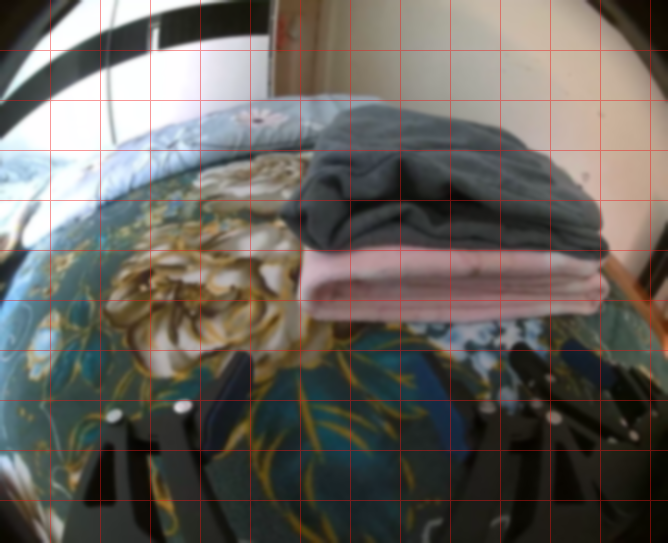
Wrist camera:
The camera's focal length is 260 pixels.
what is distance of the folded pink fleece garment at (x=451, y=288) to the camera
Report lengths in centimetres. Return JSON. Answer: {"value_cm": 14.4}
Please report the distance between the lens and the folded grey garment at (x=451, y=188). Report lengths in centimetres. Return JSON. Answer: {"value_cm": 11.9}
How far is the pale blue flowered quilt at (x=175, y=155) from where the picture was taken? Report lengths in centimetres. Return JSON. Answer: {"value_cm": 34.6}
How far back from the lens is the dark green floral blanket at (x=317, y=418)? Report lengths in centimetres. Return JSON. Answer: {"value_cm": 11.4}
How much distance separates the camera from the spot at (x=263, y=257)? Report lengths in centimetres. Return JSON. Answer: {"value_cm": 20.5}
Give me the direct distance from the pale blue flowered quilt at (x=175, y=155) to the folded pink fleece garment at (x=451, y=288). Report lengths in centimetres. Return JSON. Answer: {"value_cm": 46.5}
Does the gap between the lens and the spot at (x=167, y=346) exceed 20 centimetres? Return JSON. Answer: {"value": false}
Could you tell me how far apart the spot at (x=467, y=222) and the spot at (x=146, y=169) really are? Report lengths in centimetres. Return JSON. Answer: {"value_cm": 48.1}
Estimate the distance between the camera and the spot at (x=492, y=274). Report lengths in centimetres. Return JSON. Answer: {"value_cm": 13.0}
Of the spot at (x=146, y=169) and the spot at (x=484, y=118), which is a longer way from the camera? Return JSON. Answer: {"value": "spot at (x=484, y=118)"}
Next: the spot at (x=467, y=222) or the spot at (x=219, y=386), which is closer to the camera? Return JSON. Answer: {"value": "spot at (x=219, y=386)"}
